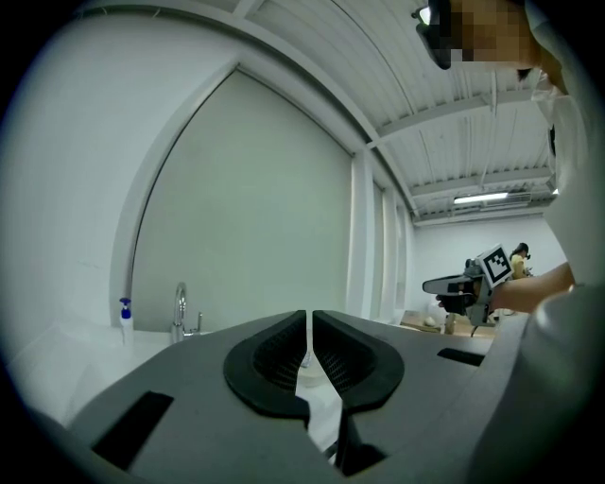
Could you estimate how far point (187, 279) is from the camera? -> 0.510 meters
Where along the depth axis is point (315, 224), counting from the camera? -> 1.071 meters
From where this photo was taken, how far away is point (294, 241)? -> 0.927 meters
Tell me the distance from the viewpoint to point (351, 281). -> 1.348 meters
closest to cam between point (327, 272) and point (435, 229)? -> point (327, 272)
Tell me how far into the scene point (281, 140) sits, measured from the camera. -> 0.907 meters
